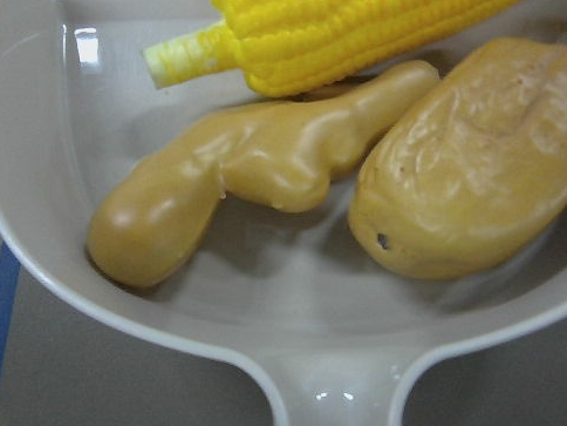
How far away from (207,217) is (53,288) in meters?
0.06

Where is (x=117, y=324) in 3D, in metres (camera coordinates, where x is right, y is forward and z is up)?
(-0.040, 0.132, -0.027)

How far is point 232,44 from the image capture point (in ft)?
0.60

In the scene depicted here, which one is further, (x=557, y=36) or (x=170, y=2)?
(x=170, y=2)

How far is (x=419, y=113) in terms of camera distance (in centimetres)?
15.7

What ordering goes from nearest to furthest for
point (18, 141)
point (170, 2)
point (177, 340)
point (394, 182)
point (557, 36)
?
point (177, 340)
point (394, 182)
point (18, 141)
point (557, 36)
point (170, 2)

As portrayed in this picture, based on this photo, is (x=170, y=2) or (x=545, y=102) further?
(x=170, y=2)

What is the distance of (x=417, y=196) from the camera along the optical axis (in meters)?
0.15

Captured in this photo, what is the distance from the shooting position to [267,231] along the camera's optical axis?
0.19 m

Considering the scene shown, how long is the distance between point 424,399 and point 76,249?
0.456 feet

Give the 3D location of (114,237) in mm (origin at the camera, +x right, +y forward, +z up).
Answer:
(-50, 162, -7)

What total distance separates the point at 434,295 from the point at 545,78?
7.3 centimetres

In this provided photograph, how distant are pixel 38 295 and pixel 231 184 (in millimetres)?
112

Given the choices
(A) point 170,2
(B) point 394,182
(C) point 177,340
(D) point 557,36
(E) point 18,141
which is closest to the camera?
(C) point 177,340

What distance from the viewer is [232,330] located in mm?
160

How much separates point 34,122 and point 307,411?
5.16 inches

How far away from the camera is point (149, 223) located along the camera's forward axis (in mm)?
163

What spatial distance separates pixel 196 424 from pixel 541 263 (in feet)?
0.46

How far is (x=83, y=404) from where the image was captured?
21.3cm

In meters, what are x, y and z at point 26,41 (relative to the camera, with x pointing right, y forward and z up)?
(-0.089, 0.193, 0.059)

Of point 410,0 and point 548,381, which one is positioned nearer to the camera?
point 410,0

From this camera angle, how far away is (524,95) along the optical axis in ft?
0.50

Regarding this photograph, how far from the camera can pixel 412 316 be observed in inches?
6.79
